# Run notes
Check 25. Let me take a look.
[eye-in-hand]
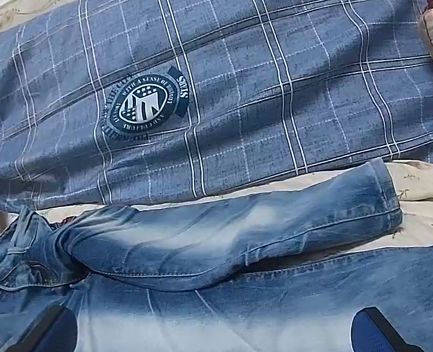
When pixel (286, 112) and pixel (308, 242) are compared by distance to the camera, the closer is pixel (308, 242).
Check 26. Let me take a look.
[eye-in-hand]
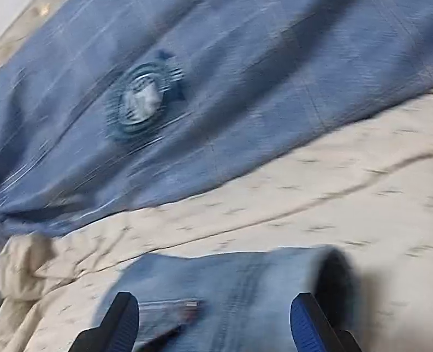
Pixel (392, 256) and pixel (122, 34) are 493 millimeters apart.
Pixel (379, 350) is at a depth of 167 millimeters.
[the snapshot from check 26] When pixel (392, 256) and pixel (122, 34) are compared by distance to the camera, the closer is pixel (392, 256).
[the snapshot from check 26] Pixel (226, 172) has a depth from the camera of 463 millimeters.
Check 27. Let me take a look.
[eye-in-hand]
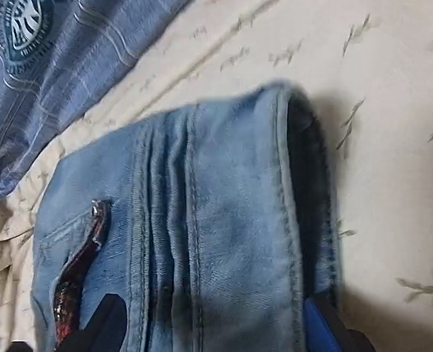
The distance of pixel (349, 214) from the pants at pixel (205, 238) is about 58 millimeters.
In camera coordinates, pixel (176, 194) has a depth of 132 millimeters.
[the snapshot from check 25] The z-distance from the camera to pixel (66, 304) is 320 millimeters.
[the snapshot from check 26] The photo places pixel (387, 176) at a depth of 286 millimeters.
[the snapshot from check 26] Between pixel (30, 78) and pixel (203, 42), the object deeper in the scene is pixel (30, 78).
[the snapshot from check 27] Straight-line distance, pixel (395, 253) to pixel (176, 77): 239 millimeters.
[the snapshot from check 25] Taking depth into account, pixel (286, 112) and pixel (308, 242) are 270 millimeters apart.
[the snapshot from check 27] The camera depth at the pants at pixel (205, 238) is 124 millimeters.
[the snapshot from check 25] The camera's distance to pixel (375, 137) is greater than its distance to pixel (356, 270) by 206 millimeters.
